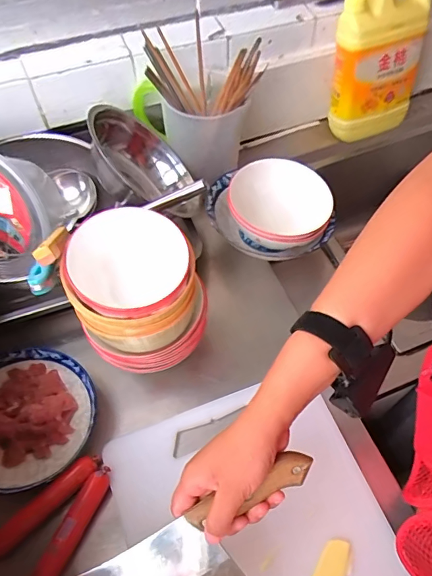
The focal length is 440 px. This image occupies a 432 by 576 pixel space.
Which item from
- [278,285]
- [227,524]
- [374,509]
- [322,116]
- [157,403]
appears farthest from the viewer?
[322,116]

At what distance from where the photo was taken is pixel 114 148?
0.70 meters

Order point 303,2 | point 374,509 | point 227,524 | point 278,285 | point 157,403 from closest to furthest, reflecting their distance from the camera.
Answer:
1. point 227,524
2. point 374,509
3. point 157,403
4. point 278,285
5. point 303,2

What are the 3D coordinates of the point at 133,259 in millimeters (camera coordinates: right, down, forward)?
(-95, -25, 541)

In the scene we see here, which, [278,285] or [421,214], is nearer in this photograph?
[421,214]

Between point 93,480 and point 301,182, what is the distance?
0.52 metres

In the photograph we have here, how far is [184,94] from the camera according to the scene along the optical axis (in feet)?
2.54

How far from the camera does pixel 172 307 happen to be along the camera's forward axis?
0.49 m

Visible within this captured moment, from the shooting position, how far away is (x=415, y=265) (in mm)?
354

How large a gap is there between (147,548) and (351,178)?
0.80 meters

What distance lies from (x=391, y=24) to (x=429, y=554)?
77.5 cm

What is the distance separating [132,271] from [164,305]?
0.08 metres

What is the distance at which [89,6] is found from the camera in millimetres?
748

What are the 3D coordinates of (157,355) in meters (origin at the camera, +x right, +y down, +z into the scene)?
(-0.072, 0.089, 0.548)

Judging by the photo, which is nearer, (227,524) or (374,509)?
(227,524)

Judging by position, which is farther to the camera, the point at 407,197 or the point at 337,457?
the point at 337,457

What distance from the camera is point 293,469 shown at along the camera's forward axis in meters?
0.35

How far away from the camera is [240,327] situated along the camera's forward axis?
69.5 cm

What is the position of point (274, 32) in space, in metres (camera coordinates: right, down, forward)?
(0.097, -0.384, 0.796)

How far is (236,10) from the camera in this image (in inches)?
32.45

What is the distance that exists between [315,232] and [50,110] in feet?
1.43

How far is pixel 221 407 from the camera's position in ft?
1.88

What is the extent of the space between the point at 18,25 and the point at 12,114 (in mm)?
114
